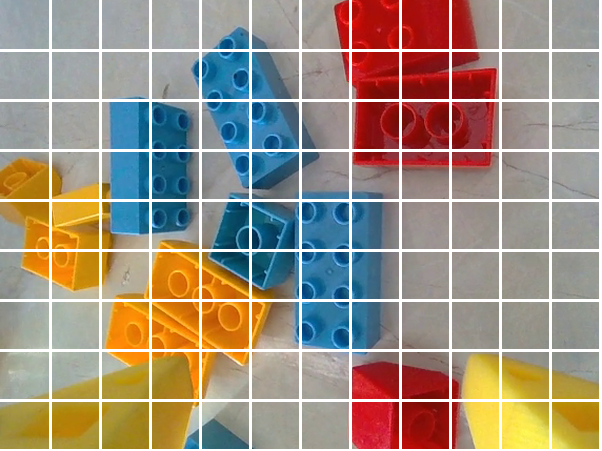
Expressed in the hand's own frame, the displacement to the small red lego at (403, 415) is 29 mm right, 56 mm down and 35 mm forward.
